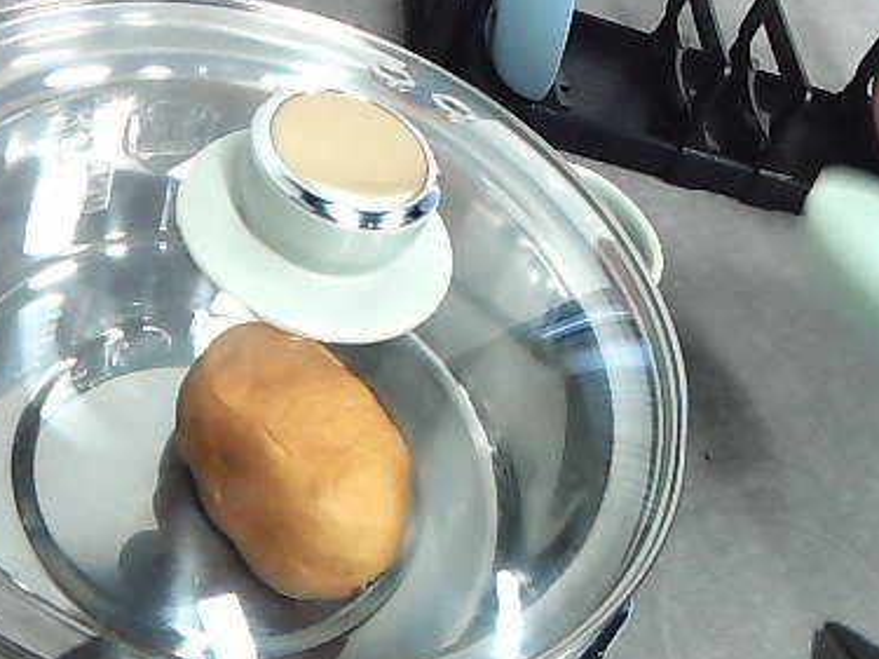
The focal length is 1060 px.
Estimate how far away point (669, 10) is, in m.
0.68
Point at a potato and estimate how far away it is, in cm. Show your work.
Location: (298, 460)
Opposite edges: (207, 349), (383, 569)
Apparent span = √((383 − 207)² + (569 − 349)²) = 282 px
Real span ≈ 8.7 cm
Distance from the camera = focal length × real span ÷ apparent span = 1060 × 8.7 ÷ 282 = 32.7 cm
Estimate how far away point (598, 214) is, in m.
0.37
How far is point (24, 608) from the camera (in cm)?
22.4
